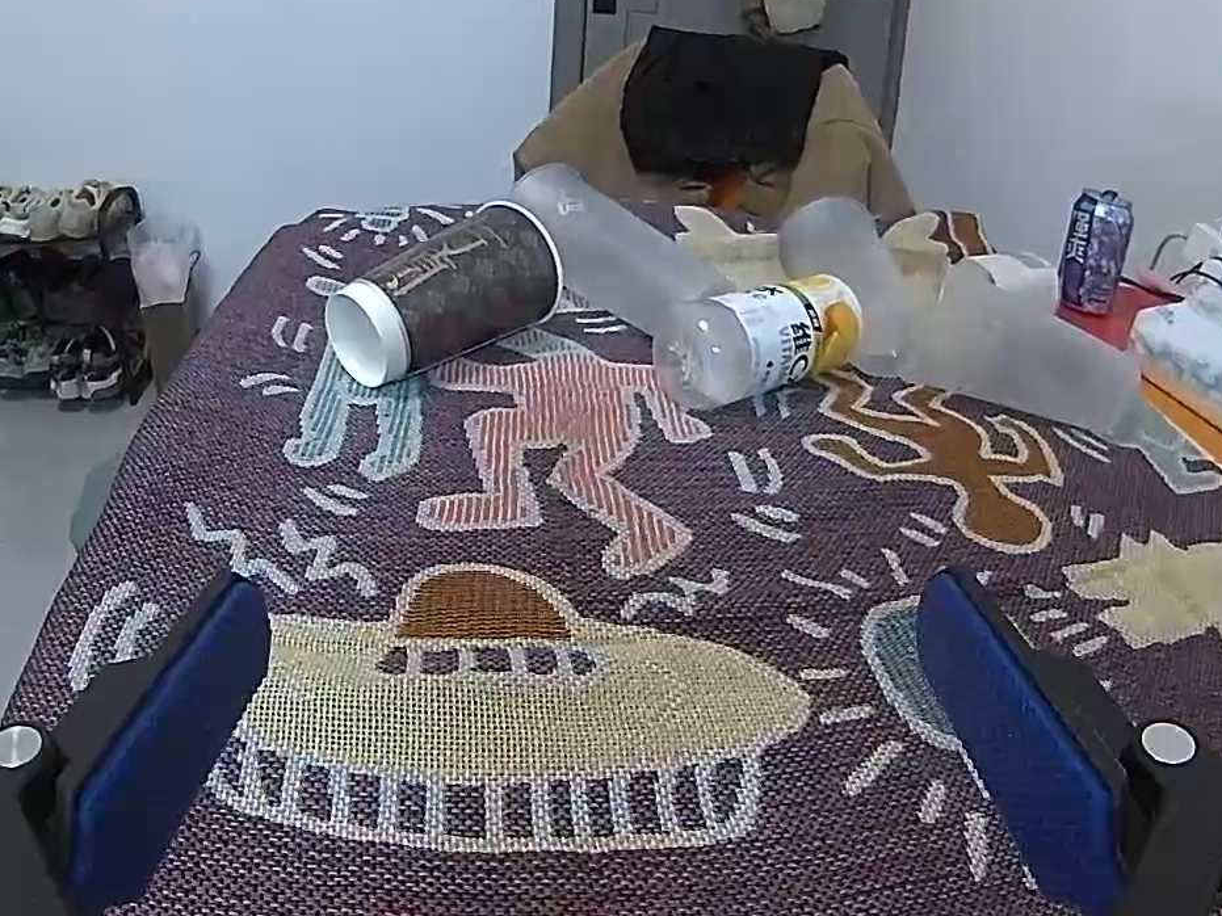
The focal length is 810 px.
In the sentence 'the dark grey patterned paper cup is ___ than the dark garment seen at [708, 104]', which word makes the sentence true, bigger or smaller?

smaller

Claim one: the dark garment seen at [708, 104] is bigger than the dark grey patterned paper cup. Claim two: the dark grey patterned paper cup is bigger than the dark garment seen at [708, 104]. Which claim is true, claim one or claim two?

claim one

